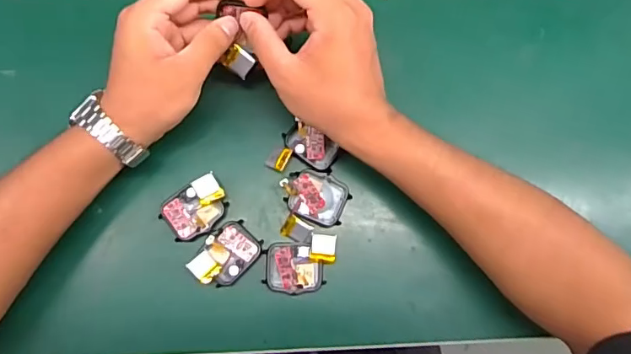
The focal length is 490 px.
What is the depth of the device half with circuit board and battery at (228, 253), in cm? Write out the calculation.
Edges: (199, 281), (249, 231)
True size ≈ 5.4 cm
Size in pixels = √((249 − 199)² + (281 − 231)²) = 71 px
Distance from the camera = focal length × true size / size in pixels = 490 × 5.4 / 71 = 37.3 cm
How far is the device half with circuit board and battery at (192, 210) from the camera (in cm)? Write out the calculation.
Edges: (170, 228), (223, 189)
True size ≈ 5.1 cm
Size in pixels = √((223 − 170)² + (228 − 189)²) = 66 px
Distance from the camera = focal length × true size / size in pixels = 490 × 5.1 / 66 = 37.9 cm
